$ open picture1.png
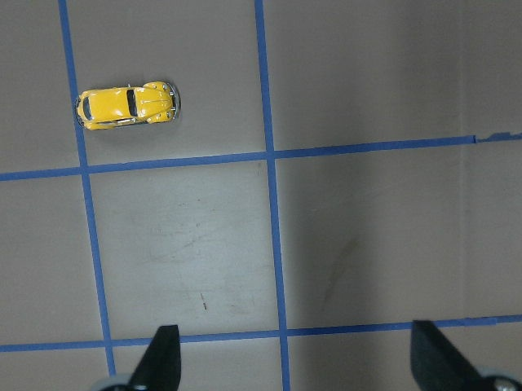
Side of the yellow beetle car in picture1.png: left.
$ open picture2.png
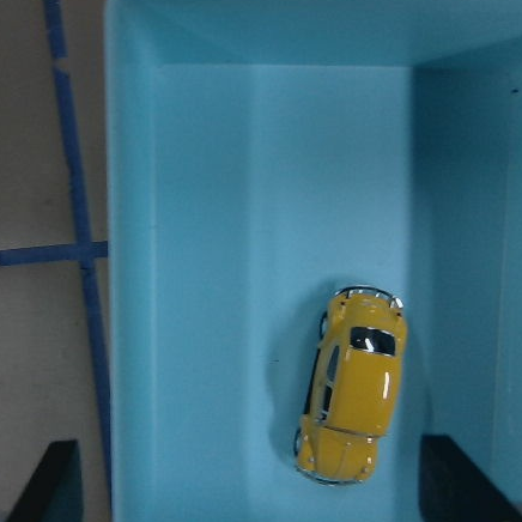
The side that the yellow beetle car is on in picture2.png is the right.
